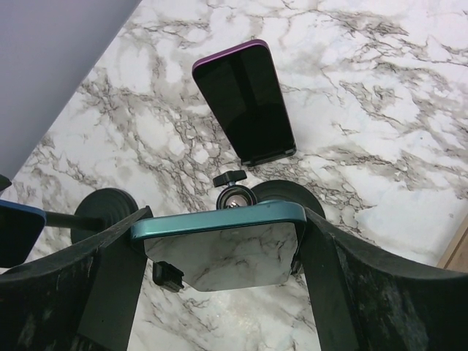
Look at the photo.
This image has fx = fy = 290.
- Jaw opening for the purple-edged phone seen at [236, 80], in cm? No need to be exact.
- Just about 7 cm.
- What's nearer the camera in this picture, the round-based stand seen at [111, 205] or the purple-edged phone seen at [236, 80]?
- It looks like the purple-edged phone is nearer.
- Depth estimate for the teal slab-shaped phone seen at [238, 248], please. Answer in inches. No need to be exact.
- I'd say 5 in.
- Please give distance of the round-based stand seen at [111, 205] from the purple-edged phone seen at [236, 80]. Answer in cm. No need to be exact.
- Approximately 27 cm.
